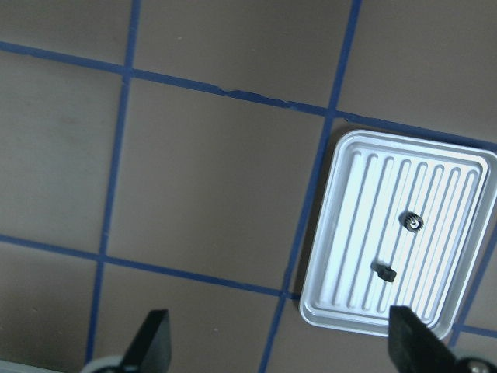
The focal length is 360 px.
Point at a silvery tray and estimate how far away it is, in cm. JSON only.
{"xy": [342, 257], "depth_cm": 46.0}
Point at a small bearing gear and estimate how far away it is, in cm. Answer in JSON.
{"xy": [413, 221], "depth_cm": 43.7}
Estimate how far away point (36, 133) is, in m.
0.436
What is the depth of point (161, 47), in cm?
40.9
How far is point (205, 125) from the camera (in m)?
0.428
